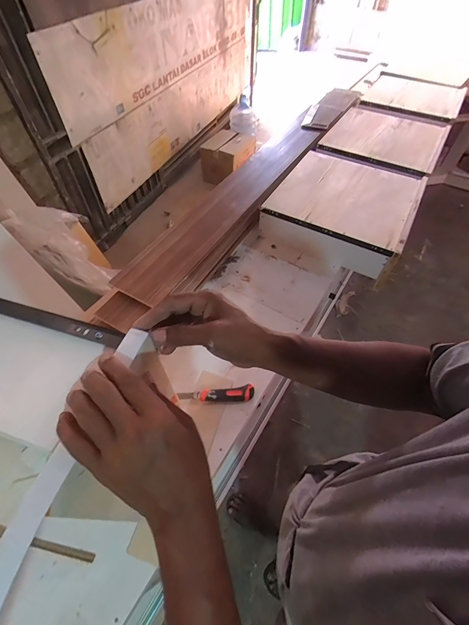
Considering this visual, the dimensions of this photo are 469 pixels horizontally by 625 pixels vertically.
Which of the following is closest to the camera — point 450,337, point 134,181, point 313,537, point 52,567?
point 313,537

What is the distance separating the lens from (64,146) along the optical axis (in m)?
1.770

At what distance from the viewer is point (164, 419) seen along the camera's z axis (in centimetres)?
24.8

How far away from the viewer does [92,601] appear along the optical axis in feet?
1.781

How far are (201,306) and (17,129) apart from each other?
6.614ft

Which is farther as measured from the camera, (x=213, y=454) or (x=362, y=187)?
(x=362, y=187)

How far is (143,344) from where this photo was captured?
1.037ft

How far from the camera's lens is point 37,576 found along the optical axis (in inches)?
21.86

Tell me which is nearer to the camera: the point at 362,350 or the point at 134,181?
the point at 362,350

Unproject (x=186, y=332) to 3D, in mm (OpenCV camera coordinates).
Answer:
(-50, 21, 307)

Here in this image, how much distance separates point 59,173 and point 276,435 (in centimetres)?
199.2

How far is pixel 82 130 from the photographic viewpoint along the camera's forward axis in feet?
6.022

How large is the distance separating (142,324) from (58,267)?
4.931 feet

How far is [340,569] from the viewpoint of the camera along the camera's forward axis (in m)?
0.284

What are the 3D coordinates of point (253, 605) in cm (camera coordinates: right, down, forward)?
(7.0, 109.0, 109.1)

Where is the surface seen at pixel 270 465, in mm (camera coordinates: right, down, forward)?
(170, 726, 1388)

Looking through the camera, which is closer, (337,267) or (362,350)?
(362,350)

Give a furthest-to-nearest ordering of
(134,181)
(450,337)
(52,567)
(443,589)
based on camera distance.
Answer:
(134,181)
(450,337)
(52,567)
(443,589)

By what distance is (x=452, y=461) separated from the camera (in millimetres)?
239

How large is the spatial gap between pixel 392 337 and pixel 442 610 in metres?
1.954

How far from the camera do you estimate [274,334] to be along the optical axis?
0.328m

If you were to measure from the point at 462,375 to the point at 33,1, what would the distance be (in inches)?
92.13

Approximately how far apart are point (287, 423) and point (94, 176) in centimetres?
202.6
